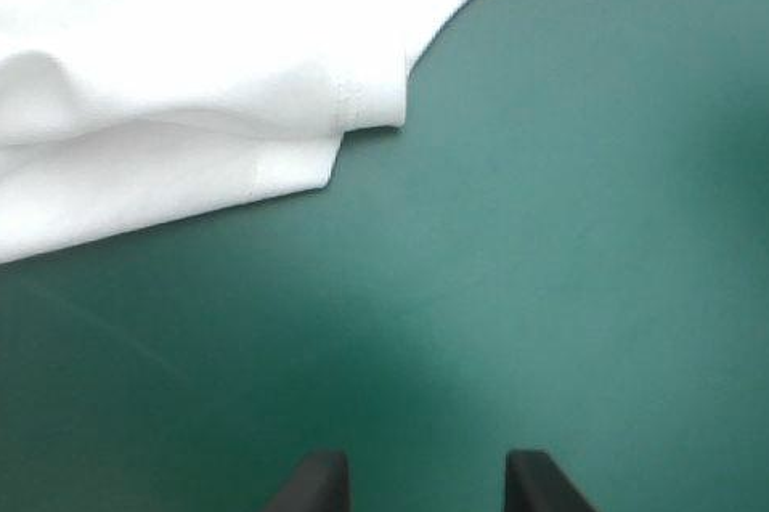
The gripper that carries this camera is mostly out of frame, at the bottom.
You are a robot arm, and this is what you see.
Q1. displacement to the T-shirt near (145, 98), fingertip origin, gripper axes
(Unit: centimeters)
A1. 8 centimetres to the left, 5 centimetres up and 13 centimetres forward in the gripper frame.

